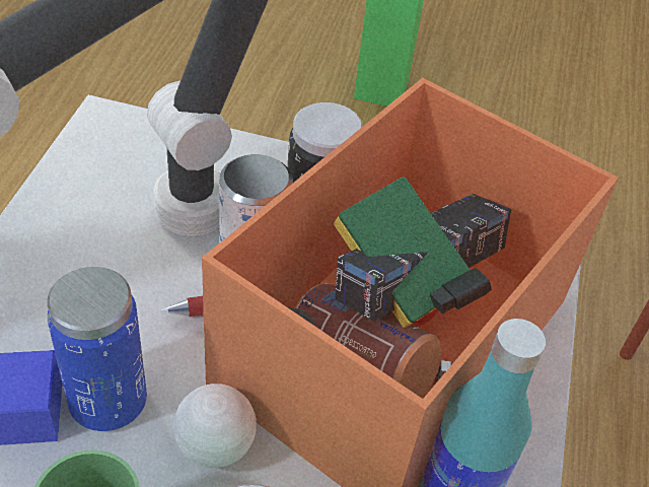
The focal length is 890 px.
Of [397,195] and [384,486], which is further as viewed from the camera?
[397,195]

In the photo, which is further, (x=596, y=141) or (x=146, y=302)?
(x=596, y=141)

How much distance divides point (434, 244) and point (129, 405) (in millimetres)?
285

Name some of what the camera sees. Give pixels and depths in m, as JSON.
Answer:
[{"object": "plug", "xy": [460, 291], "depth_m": 0.704}, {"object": "bottle", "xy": [489, 415], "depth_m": 0.591}, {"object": "ball", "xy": [214, 425], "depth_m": 0.688}, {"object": "sponge", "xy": [403, 232], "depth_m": 0.735}]

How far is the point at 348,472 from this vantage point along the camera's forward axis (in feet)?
2.32

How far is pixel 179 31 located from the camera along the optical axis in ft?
8.42

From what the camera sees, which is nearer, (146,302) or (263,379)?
(263,379)

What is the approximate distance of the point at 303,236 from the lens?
0.78m

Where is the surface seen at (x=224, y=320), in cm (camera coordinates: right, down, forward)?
(-7.8, 6.0, 69.4)

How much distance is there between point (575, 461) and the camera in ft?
5.65

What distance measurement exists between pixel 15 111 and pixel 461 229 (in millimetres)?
380

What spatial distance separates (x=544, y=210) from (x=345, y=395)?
296 mm

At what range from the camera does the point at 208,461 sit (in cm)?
69.7

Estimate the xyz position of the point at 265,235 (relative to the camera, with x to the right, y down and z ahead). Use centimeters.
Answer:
(-4.8, -0.6, 71.6)

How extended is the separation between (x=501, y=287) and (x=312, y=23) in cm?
190.6

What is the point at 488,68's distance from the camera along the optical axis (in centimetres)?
256.4

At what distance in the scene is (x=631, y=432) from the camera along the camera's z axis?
5.825 ft

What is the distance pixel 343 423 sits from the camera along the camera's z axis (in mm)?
668
